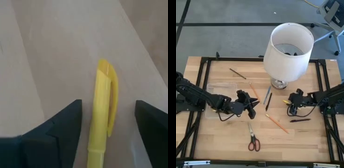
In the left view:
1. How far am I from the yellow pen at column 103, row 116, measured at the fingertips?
Close to 1.2 centimeters.
